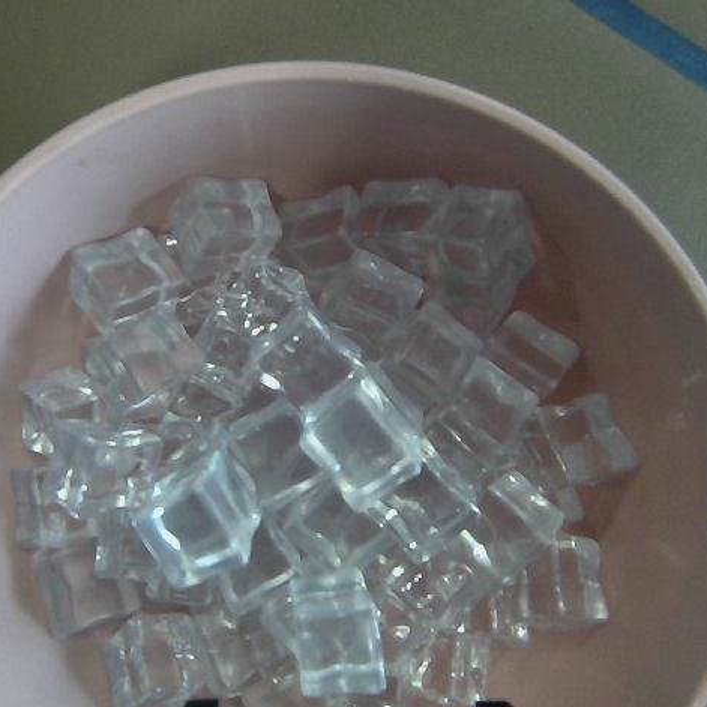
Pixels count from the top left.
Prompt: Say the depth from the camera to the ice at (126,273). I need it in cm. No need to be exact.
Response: 19 cm, roughly.

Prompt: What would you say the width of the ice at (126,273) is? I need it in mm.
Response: Roughly 29 mm.

